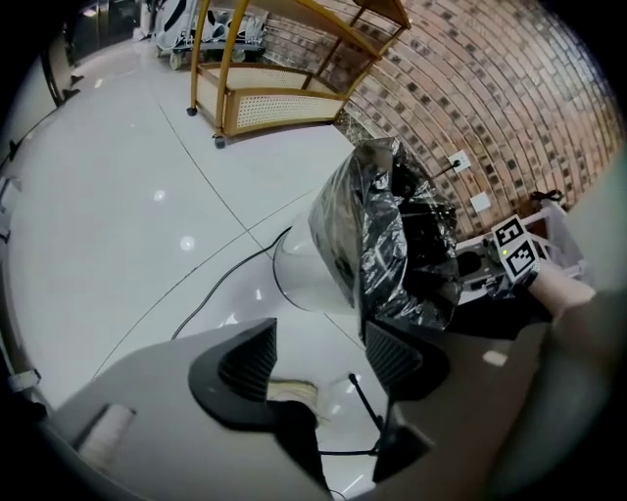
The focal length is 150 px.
<question>Based on this photo, what's the distance between the point at (259, 171) and the point at (292, 357), in metres? Return JSON.</question>
<answer>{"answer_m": 0.533}</answer>
<question>What's the distance to the point at (292, 357) from the camera position, in metres? Return JSON.</question>
<answer>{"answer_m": 0.313}</answer>
<question>Would the point at (282, 259) be more than 0.14 metres from the camera in this shot? Return JSON.</question>
<answer>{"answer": true}</answer>
<question>Give me the depth of the point at (383, 323). I need it in metres. Return JSON.</question>
<answer>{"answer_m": 0.070}</answer>
<question>the depth at the point at (259, 171), in metres? Return JSON.</question>
<answer>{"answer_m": 0.416}</answer>
<question>Distance from camera to the point at (425, 341): does it exceed 0.1 metres? Return JSON.</question>
<answer>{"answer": false}</answer>
<question>How far does the camera sit from the point at (217, 162), in metres? Return JSON.</question>
<answer>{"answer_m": 0.356}</answer>
<question>Give me the range from the camera to the point at (295, 307). I need it in metres. Return JSON.</question>
<answer>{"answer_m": 0.356}</answer>
